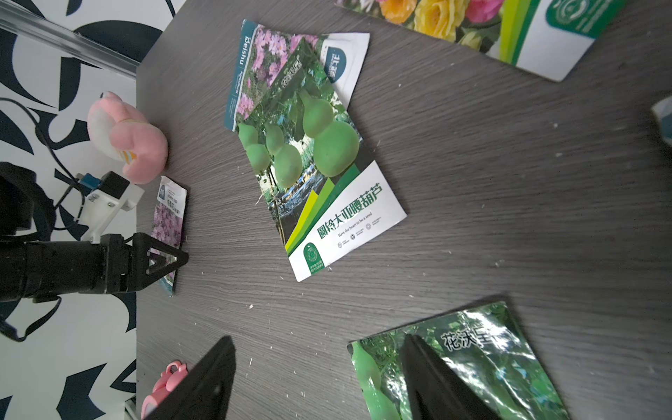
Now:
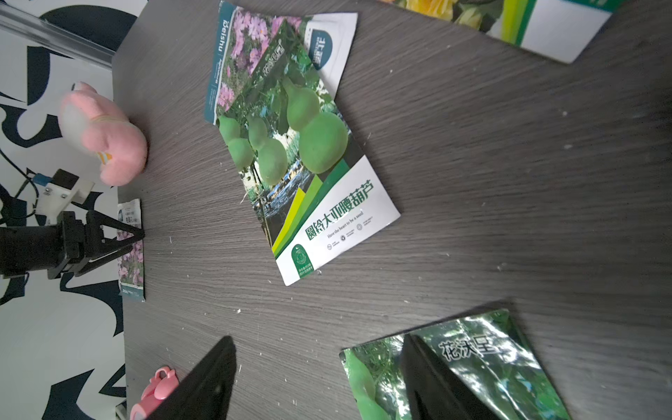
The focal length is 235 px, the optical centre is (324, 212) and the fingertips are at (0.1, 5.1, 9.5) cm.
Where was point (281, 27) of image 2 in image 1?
[299, 44]
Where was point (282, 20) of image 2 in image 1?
[301, 38]
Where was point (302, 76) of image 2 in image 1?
[318, 88]
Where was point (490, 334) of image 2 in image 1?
[488, 325]
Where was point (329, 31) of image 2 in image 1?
[344, 48]
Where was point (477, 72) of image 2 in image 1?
[478, 87]
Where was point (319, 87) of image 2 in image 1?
[333, 99]
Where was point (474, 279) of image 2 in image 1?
[474, 274]
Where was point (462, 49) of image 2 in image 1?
[464, 67]
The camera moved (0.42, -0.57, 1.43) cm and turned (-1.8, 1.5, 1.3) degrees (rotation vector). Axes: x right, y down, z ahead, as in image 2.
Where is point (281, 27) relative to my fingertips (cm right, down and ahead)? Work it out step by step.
In image 1: (299, 44)
Lens distortion: small
Corrected for the turn = (299, 44) rotated by (1.8, -1.5, -1.3) degrees = (288, 33)
Parallax in x = 288 - 281 = 7 px, too small to triangulate
Depth by eye ≈ 19.8 cm
Right of the camera ≈ -3.6 cm
Down from the camera ≈ -14.5 cm
Offset = (right, down, depth) - fingertips = (-3.6, -14.5, 19.8) - (0.1, 5.1, 9.5) = (-3.7, -19.6, 10.3) cm
If I closed now, would that point be between the fingertips? no
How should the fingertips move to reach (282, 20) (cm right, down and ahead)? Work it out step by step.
In image 1: (301, 38)
Lens distortion: small
Corrected for the turn = (301, 38) rotated by (1.8, -1.5, -1.3) degrees = (290, 26)
Parallax in x = 290 - 282 = 8 px, too small to triangulate
Depth by eye ≈ 19.8 cm
Right of the camera ≈ -3.5 cm
Down from the camera ≈ -15.1 cm
Offset = (right, down, depth) - fingertips = (-3.5, -15.1, 19.8) - (0.1, 5.1, 9.5) = (-3.6, -20.2, 10.3) cm
If I closed now, would that point be between the fingertips? no
